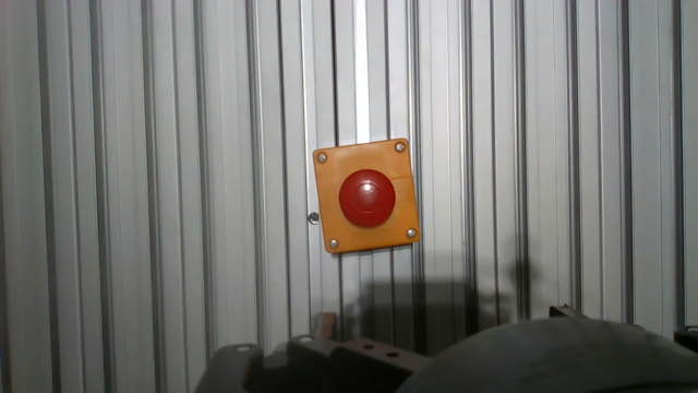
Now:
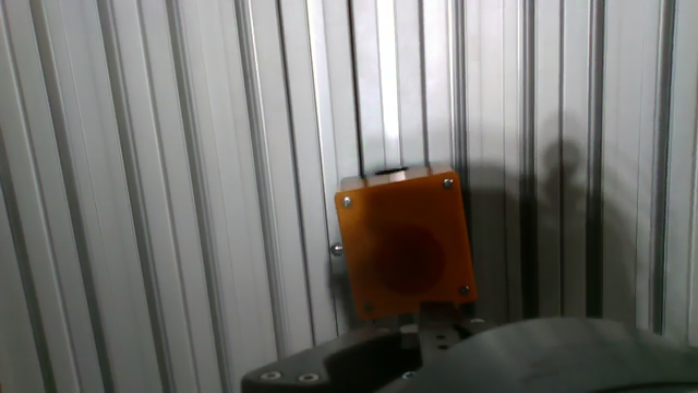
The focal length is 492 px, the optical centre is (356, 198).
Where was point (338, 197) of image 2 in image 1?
[315, 154]
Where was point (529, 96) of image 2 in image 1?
[470, 96]
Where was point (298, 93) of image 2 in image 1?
[290, 92]
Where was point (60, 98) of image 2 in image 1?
[102, 95]
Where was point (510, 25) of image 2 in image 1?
[453, 43]
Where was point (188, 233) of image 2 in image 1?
[195, 205]
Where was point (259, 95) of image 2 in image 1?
[259, 94]
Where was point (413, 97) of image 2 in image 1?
[380, 97]
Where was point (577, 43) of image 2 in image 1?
[505, 56]
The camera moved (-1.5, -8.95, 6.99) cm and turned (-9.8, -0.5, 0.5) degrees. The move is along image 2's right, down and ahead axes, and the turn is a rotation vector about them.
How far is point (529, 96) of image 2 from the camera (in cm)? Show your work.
Match in image 1: (470, 96)
Lens distortion: small
Without the rotation = (470, 96) rotated by (9.8, 0.5, -0.5) degrees = (479, 3)
Parallax in y = 3 - 96 = -93 px
Pixels from centre = 3 - 198 = -195 px
Depth = (focal length * move down - pixels from centre * move ahead) / parallax = (492 * (-8.95) - (-195) * 6.99) / (-93) = (-4403.4 - (-1363.05)) / (-93) = -3040.35 / (-93) = 32.7 cm
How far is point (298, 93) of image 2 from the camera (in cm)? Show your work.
Match in image 1: (290, 92)
Lens distortion: small
Without the rotation = (290, 92) rotated by (9.8, 0.5, -0.5) degrees = (290, 0)
Parallax in y = 0 - 93 = -93 px
Pixels from centre = 0 - 198 = -198 px
Depth = (focal length * move down - pixels from centre * move ahead) / parallax = (492 * (-8.95) - (-198) * 6.99) / (-93) = (-4403.4 - (-1384.02)) / (-93) = -3019.38 / (-93) = 32.5 cm
